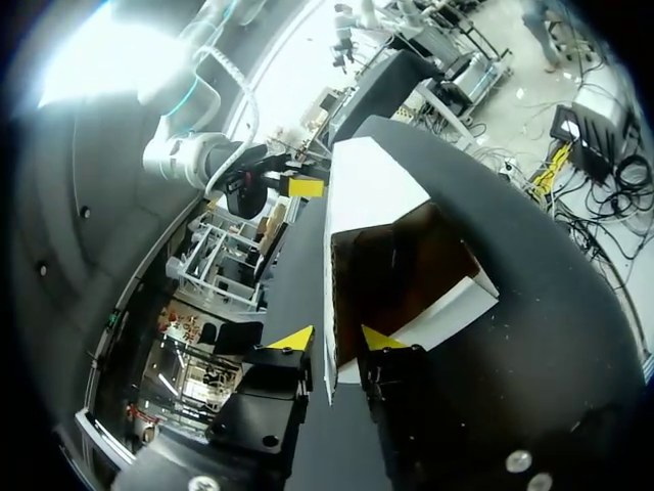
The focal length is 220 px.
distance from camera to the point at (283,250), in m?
Around 0.893 metres
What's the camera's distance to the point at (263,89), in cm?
Around 328.1 centimetres
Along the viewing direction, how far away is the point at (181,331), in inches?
Around 91.7 inches
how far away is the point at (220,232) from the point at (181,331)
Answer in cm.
Around 171.2 centimetres
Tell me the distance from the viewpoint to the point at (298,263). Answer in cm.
Around 58.8 centimetres
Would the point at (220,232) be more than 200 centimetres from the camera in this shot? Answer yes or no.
Yes
